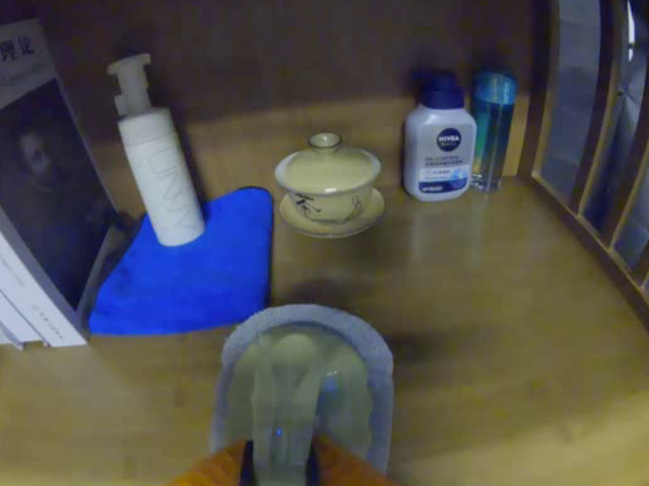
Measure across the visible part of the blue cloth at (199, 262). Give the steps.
Real size ≈ 13.2 cm
Edges: (106, 280), (270, 250)
Size in pixels = √((270 - 106)² + (280 - 250)²) = 167 px
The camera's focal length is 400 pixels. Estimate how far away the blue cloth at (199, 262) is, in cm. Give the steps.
Depth = focal length · real size / size in pixels = 400 · 13.2 / 167 = 31.6 cm
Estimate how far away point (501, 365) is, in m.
0.221
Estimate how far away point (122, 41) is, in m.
0.250
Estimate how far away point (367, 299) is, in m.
0.280
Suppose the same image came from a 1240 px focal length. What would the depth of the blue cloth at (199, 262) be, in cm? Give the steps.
Depth = focal length · real size / size in pixels = 1240 · 13.2 / 167 = 98.0 cm
